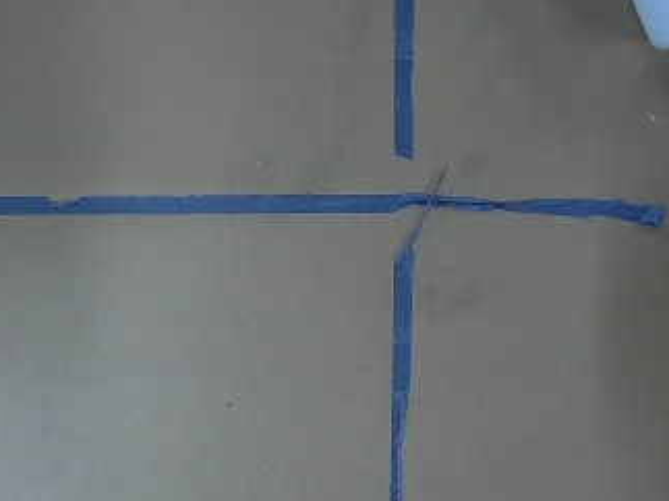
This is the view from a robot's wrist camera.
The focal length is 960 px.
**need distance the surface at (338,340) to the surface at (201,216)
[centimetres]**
9.9 cm.

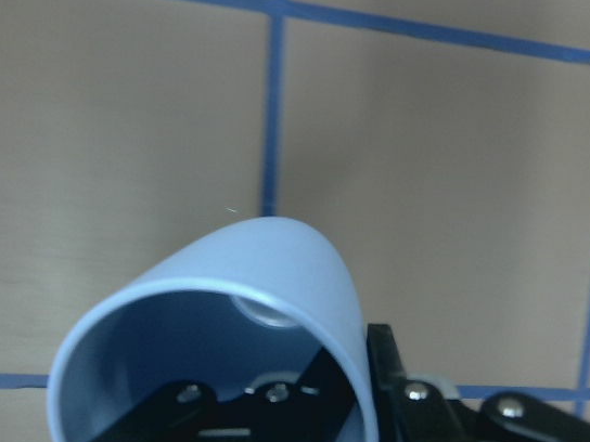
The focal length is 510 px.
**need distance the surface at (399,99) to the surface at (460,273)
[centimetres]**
12.6 cm.

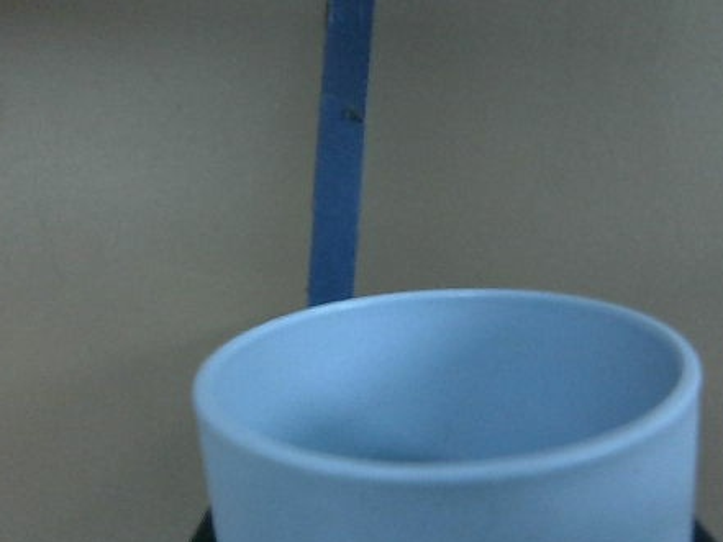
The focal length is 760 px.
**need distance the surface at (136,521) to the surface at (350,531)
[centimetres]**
8.7 cm.

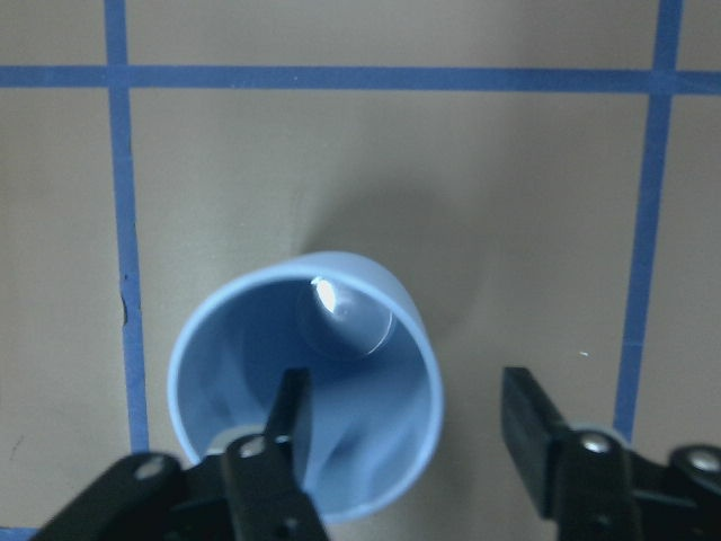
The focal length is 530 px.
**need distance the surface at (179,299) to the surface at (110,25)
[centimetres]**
13.1 cm.

